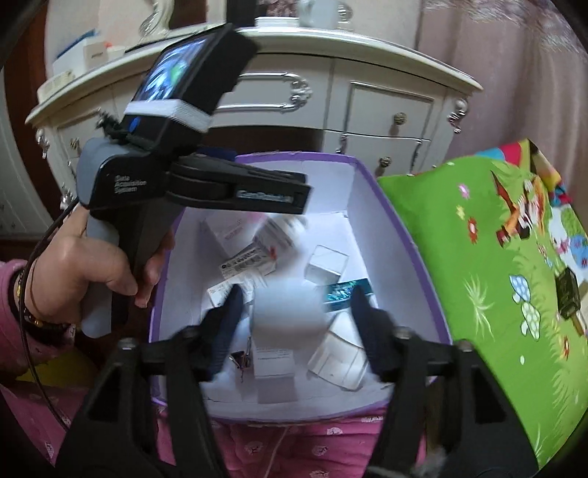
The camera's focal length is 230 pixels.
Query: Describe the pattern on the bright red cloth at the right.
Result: The cloth is bright green, not red, with colourful cartoon-like prints.
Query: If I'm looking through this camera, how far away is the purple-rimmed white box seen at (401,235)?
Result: 22.6 cm
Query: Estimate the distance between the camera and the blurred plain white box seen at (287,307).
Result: 26.9 cm
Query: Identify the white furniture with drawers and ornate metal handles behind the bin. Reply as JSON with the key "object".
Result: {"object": "cabinet"}
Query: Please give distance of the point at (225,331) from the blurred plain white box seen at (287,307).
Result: 19.3 cm
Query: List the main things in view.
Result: Hand-held gripper device, a hand, purple-rimmed bin with small boxes, white cabinet, green patterned cloth, pink patterned fabric, curtain.
